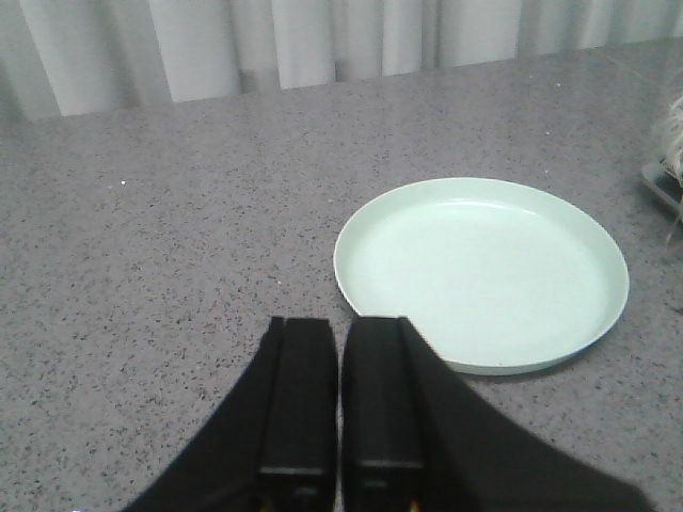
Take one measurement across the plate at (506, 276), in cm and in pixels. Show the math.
Physical span: about 18.3 cm
Edge pixels: (368, 203), (600, 337)
Span in the image = sqrt((600 - 368)^2 + (337 - 203)^2) = 268 px
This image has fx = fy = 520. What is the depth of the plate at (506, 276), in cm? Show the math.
Distance = focal length * physical span / span in the image = 520 * 18.3 / 268 = 35.5 cm
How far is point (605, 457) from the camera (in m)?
0.25
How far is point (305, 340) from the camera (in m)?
0.10
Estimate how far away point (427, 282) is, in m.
0.35
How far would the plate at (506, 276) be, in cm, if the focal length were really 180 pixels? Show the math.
Distance = focal length * physical span / span in the image = 180 * 18.3 / 268 = 12.3 cm
